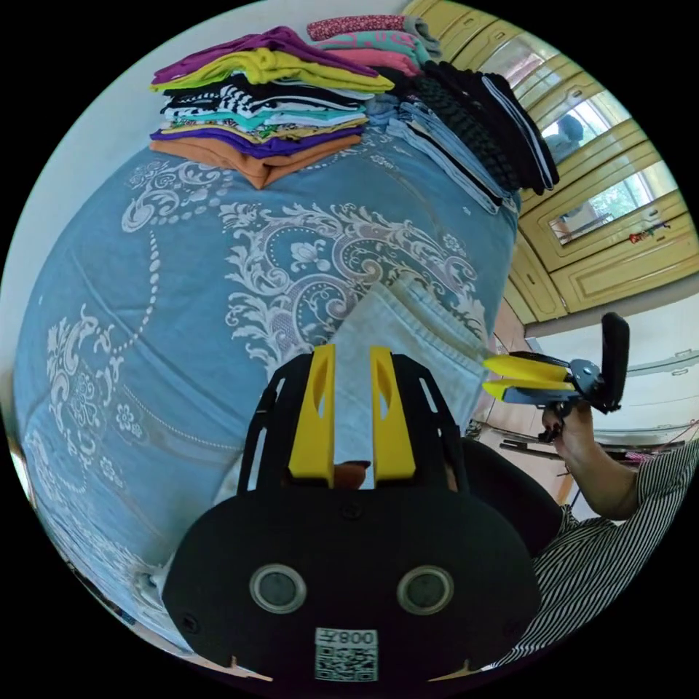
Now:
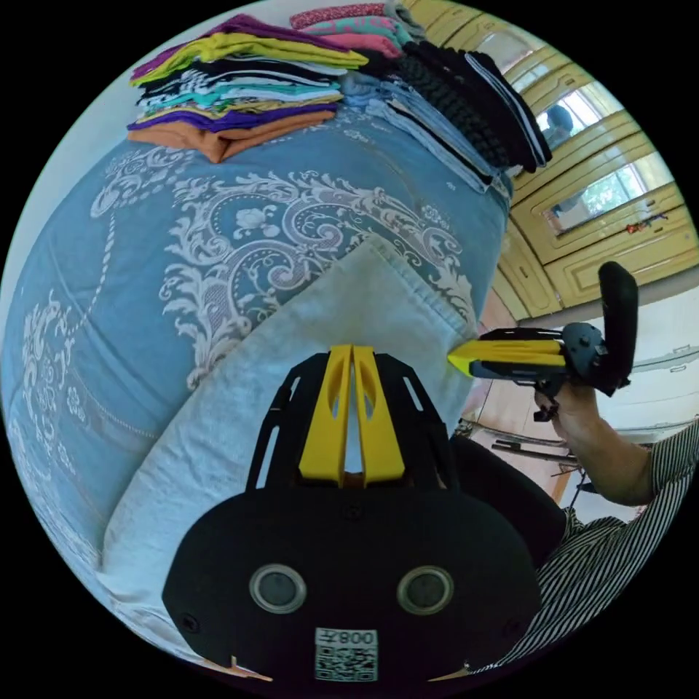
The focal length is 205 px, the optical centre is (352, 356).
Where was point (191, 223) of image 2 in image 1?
[247, 252]
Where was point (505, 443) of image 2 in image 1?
[512, 443]
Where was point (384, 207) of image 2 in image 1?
[413, 239]
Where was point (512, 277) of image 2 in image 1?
[520, 284]
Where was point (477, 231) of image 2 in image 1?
[489, 254]
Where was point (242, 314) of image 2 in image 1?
[307, 341]
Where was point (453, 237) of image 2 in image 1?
[470, 263]
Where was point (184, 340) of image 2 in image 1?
[257, 363]
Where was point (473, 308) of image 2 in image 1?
[486, 328]
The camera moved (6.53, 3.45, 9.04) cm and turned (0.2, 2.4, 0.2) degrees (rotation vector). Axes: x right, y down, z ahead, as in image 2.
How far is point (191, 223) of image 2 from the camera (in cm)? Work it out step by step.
In image 1: (247, 252)
Lens distortion: too large to triangulate
Estimated depth ≈ 25.2 cm
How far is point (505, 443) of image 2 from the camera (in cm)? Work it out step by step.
In image 1: (512, 443)
Lens distortion: too large to triangulate
Estimated depth ≈ 139.7 cm
